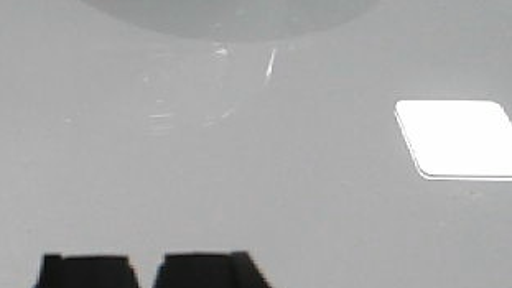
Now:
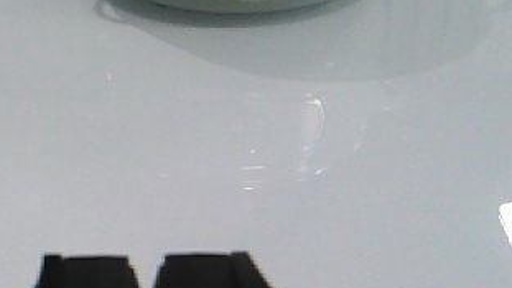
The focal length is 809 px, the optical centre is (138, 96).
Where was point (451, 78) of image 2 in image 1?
[355, 37]
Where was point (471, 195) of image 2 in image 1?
[369, 170]
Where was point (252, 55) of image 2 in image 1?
[158, 9]
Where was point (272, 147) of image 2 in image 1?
[176, 118]
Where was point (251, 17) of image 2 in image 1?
out of view
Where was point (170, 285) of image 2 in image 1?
on the gripper
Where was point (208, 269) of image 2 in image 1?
on the gripper
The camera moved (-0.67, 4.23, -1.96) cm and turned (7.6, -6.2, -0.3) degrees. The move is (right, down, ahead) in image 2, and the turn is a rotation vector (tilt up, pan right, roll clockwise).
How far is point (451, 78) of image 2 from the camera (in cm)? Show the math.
Match in image 1: (355, 37)
Lens distortion: small
Corrected for the turn = (355, 37) rotated by (-7.6, 6.2, 0.3) degrees = (452, 146)
Disparity in y = 146 - 78 = 68 px
Pixels from centre = 146 - 96 = 50 px
Depth = (focal length * move down - pixels from centre * move ahead) / disparity = (809 * 4.23 - 50 * (-1.96)) / 68 = (3422.07 - (-98)) / 68 = 3520.07 / 68 = 51.8 cm
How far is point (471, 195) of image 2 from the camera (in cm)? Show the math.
Match in image 1: (369, 170)
Lens distortion: small
Corrected for the turn = (369, 170) rotated by (-7.6, 6.2, 0.3) degrees = (473, 287)
Disparity in y = 287 - 195 = 92 px
Pixels from centre = 287 - 96 = 191 px
Depth = (focal length * move down - pixels from centre * move ahead) / disparity = (809 * 4.23 - 191 * (-1.96)) / 92 = (3422.07 - (-374.36)) / 92 = 3796.43 / 92 = 41.3 cm
